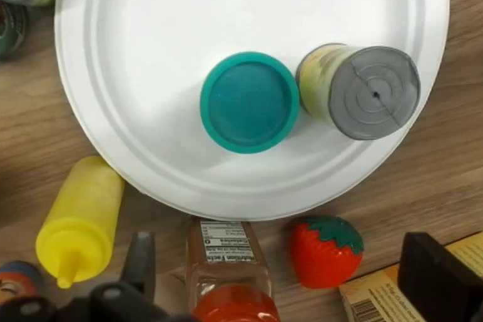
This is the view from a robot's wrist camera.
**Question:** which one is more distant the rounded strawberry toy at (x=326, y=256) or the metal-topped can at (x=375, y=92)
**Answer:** rounded strawberry toy

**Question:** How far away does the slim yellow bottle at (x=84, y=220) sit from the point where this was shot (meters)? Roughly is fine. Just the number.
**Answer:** 0.21

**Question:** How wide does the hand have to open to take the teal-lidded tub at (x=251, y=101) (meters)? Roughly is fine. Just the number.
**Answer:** 0.05

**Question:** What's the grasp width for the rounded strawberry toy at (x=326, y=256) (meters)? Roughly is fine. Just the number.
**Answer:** 0.05

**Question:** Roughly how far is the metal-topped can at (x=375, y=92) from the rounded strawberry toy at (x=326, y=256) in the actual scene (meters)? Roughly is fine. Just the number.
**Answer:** 0.11

